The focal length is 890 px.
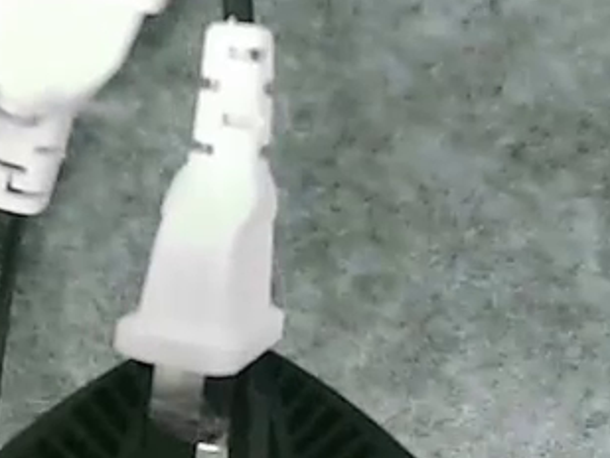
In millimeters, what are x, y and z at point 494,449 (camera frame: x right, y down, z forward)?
(33, 38, 156)

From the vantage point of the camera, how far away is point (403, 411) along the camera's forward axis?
0.151 metres

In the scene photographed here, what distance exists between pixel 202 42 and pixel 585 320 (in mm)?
76

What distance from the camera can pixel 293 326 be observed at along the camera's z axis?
0.466 ft

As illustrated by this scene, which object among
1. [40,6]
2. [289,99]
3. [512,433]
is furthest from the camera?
[512,433]

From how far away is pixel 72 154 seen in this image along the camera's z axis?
125 millimetres

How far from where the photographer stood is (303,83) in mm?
126

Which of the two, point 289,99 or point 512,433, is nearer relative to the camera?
point 289,99

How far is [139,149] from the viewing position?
4.99 inches

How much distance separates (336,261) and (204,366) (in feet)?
0.117

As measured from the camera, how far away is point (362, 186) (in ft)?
0.438

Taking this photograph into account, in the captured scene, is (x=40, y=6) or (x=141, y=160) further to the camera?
(x=141, y=160)

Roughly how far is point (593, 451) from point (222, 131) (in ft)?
0.315

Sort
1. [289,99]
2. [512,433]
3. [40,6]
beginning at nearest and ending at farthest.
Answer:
[40,6] < [289,99] < [512,433]

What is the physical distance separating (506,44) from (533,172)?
0.021 m

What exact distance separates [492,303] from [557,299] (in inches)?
0.41

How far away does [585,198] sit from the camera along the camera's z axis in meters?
0.138

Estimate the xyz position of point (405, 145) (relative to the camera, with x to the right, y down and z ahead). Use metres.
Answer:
(0.015, -0.012, 0.131)

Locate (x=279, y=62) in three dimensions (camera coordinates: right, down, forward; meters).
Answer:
(-0.004, -0.023, 0.124)

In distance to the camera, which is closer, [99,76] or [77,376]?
[99,76]

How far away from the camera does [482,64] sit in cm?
12.7

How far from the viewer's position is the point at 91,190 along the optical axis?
0.421 ft

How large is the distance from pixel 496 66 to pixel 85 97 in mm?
58
